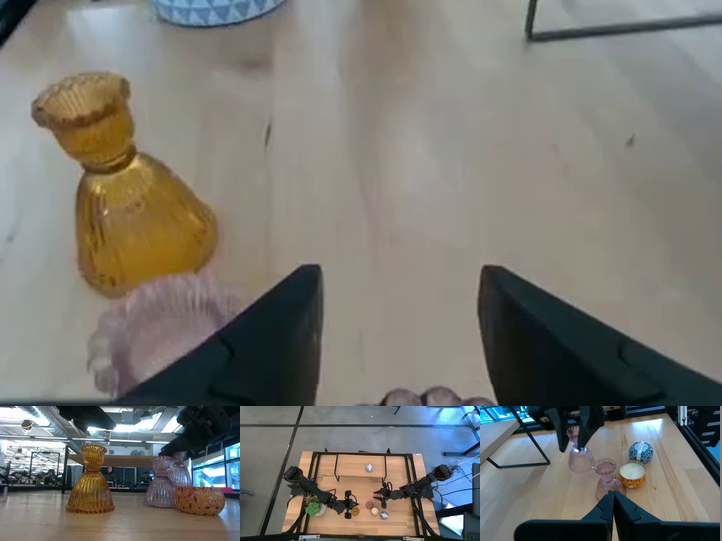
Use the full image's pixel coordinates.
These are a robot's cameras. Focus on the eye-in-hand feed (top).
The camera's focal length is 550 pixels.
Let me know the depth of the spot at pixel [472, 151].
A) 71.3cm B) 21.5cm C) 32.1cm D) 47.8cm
C)
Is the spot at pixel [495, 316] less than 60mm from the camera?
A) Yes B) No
B)
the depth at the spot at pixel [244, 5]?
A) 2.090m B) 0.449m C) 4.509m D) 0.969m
B)
